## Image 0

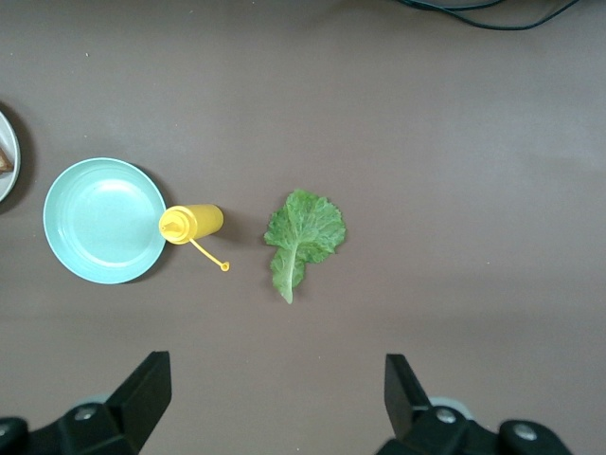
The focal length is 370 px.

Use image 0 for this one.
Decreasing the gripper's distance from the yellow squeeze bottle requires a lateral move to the left.
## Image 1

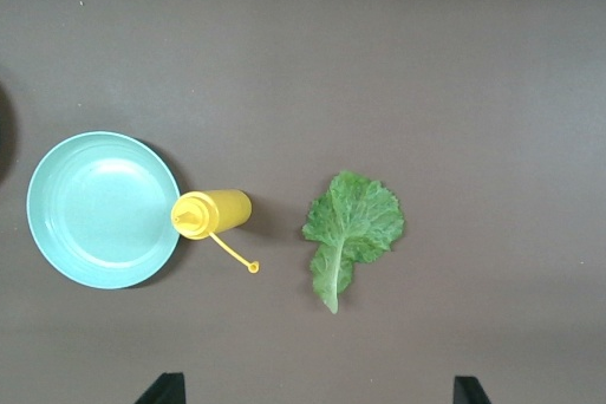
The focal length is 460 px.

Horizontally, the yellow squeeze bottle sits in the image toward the left.
